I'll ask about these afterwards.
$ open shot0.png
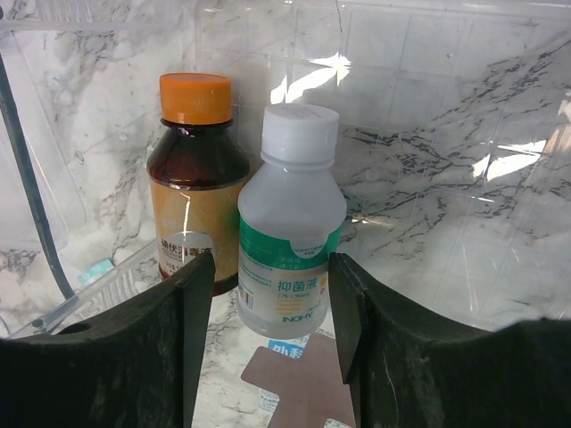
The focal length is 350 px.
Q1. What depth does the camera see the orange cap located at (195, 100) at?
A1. around 13.4 centimeters

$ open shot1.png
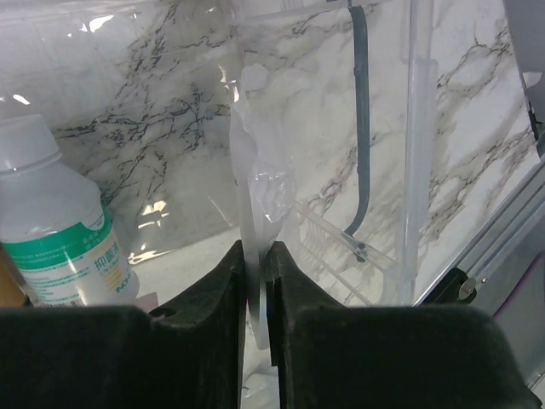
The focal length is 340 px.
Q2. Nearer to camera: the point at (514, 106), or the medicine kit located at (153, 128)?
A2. the medicine kit located at (153, 128)

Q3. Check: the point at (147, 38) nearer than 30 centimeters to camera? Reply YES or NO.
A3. YES

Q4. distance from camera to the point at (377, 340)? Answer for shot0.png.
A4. around 7.6 centimeters

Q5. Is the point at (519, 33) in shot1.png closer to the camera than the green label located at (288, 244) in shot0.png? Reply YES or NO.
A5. NO

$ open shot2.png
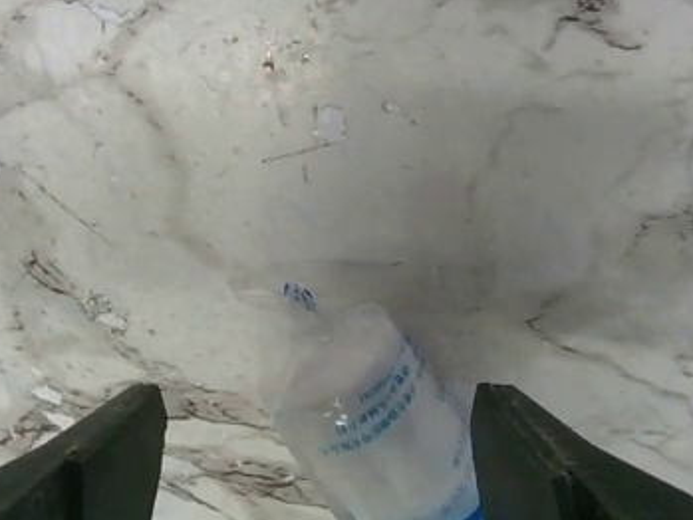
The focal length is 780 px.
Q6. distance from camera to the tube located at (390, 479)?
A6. around 15.7 centimeters

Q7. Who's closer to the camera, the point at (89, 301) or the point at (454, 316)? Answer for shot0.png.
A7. the point at (89, 301)

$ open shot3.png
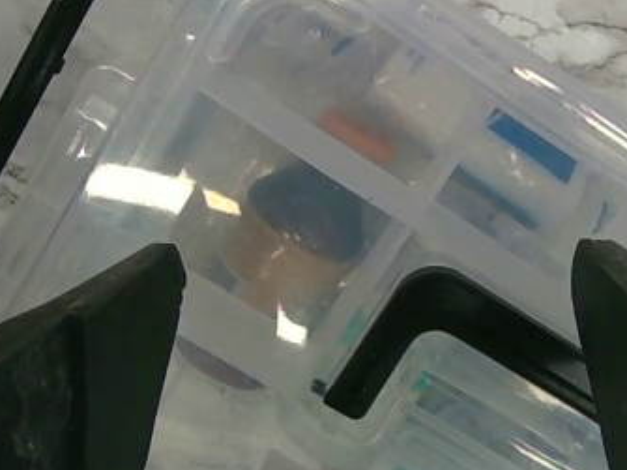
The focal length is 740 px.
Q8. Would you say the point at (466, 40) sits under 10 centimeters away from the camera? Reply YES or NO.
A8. NO

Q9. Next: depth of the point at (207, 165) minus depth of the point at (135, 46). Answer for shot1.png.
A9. around 4.0 centimeters

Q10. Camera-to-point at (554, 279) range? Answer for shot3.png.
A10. around 15.0 centimeters

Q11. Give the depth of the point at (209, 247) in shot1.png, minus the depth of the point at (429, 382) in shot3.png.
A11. 7.0 centimeters

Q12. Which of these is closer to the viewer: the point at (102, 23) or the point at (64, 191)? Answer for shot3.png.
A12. the point at (64, 191)

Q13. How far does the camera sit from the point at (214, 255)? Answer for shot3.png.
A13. around 16.1 centimeters

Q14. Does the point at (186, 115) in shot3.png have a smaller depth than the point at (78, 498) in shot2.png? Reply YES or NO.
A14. NO

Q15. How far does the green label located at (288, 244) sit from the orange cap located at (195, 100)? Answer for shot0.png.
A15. around 6.6 centimeters

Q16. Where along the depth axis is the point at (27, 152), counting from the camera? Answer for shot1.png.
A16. around 13.3 centimeters

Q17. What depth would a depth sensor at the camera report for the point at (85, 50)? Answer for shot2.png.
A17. around 15.9 centimeters

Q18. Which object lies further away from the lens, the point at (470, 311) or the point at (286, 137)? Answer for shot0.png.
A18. the point at (470, 311)

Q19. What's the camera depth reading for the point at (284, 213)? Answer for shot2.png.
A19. around 16.6 centimeters

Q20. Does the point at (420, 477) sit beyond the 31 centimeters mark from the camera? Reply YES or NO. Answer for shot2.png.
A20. NO

